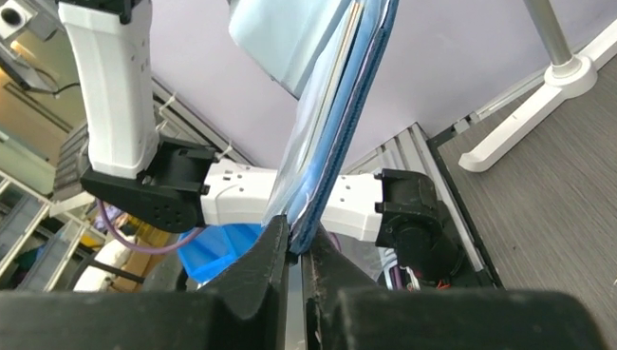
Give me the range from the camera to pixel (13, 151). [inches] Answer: about 147.0 inches
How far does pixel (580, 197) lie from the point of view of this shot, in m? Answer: about 0.459 metres
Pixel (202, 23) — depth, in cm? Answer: about 63.3 centimetres
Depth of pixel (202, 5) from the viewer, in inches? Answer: about 24.3 inches
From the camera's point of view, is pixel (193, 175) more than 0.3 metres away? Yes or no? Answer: yes
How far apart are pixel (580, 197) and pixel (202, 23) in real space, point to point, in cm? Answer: about 56.2 centimetres
